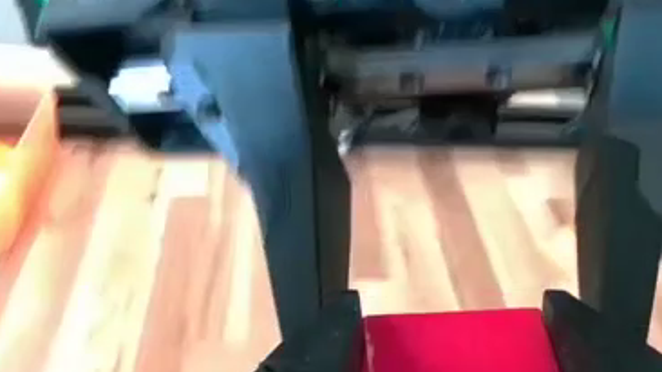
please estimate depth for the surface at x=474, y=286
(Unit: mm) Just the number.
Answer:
501
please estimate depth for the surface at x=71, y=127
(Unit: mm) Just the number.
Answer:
628
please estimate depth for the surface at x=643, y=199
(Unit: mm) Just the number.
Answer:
113
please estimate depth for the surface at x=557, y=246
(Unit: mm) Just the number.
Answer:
547
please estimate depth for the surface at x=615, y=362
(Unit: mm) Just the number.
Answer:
72
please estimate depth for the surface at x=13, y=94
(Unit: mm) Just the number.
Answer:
611
